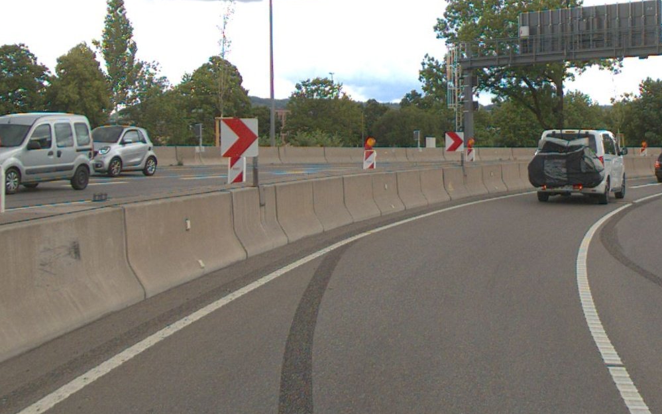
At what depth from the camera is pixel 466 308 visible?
1013cm

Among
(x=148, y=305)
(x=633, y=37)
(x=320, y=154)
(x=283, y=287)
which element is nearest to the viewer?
(x=148, y=305)

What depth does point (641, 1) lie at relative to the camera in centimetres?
5652

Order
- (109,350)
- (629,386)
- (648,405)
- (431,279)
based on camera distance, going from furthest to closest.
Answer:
(431,279) > (109,350) > (629,386) > (648,405)

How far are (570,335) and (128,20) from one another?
124 ft

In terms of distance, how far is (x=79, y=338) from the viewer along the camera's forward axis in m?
8.29

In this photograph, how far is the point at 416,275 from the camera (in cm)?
1227

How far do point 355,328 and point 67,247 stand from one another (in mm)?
2369

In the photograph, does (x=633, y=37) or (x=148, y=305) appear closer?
(x=148, y=305)

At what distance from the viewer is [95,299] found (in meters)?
9.01

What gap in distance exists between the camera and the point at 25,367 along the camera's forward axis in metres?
7.22

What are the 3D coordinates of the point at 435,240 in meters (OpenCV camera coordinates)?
(1.63, 0.50, 16.73)

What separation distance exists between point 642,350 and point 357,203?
39.4 ft

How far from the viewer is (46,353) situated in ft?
25.3

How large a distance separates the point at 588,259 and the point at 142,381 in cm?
889

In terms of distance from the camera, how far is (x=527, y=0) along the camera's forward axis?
72.2 m

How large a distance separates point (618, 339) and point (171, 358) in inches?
141

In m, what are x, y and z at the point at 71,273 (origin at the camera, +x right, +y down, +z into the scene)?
(-2.06, 0.50, 8.86)

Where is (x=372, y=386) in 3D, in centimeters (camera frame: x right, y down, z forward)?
(27, 110, 694)

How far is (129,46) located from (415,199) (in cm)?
2299

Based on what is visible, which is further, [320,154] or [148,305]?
[320,154]

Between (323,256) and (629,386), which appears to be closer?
(629,386)

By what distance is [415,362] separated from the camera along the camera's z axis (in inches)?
302
